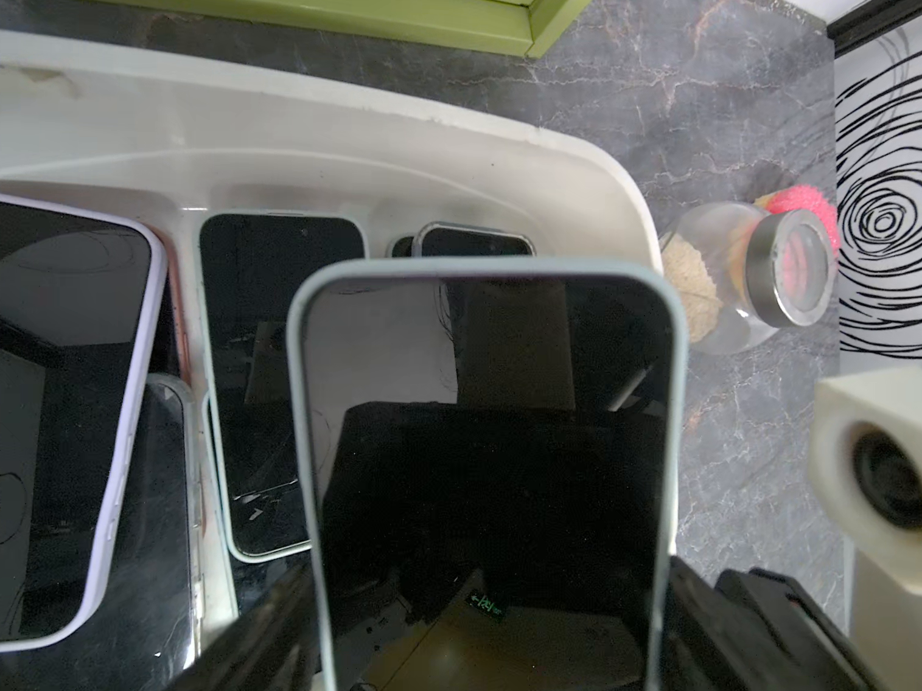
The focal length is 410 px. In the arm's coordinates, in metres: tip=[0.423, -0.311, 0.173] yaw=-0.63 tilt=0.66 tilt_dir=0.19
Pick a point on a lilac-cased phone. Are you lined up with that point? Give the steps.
Lilac-cased phone: at (24, 385)
Spot straight below the gripper: (356, 437)
Offset right in the image ≈ -0.125 m
Offset up in the image ≈ 0.037 m
Image right, in the arm's axes = (cos(yaw), sin(yaw)) = (cos(-0.63), sin(-0.63)) = (0.808, -0.589)
Image up, in the arm's axes = (-sin(yaw), cos(yaw)) = (0.589, 0.808)
Move = offset right * image right + offset up * image up = -0.125 * (0.808, -0.589) + 0.037 * (0.589, 0.808) = (-0.079, 0.104) m
Goal = tip + move = (0.423, -0.311) + (-0.079, 0.104) = (0.344, -0.207) m
Distance to move = sqrt((-0.079)^2 + 0.104^2) = 0.131 m
Lined up (within 0.02 m)? 0.131 >= 0.02, so no
